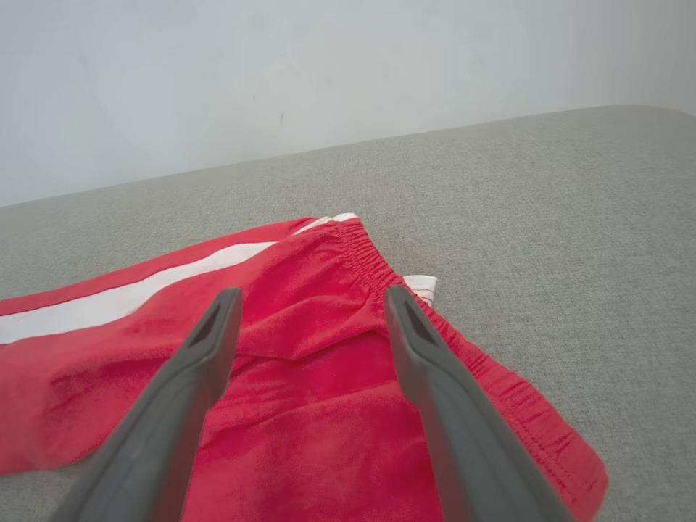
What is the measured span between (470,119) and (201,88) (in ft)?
1.36

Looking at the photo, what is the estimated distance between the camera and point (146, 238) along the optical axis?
0.31 metres

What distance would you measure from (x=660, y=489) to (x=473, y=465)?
0.14 meters

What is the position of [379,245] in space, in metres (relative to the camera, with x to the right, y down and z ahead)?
(0.022, -0.011, 0.252)

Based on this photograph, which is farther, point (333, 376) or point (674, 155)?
point (674, 155)

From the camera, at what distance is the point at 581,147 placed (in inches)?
12.96

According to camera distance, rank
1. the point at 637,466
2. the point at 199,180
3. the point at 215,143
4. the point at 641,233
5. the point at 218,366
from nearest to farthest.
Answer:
the point at 218,366
the point at 637,466
the point at 641,233
the point at 199,180
the point at 215,143

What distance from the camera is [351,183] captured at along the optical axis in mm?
331

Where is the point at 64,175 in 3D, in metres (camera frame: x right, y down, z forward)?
(-0.526, -0.160, 0.627)

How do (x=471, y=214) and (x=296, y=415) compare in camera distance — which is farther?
(x=471, y=214)

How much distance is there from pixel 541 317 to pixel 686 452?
7.9 cm

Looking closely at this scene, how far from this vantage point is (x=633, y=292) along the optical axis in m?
0.20

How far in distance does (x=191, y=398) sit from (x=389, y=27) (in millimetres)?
558

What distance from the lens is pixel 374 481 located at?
13.8 centimetres

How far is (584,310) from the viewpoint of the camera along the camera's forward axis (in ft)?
0.63

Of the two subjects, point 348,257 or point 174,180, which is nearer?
point 348,257

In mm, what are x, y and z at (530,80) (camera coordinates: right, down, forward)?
(261, -258, 536)

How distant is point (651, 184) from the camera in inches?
10.70

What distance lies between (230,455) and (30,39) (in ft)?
2.26

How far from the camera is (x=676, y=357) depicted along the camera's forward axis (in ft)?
0.55

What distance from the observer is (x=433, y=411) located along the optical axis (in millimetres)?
72

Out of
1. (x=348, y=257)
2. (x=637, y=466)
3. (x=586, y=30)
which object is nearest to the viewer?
(x=637, y=466)

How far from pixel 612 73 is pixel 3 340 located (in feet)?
2.48
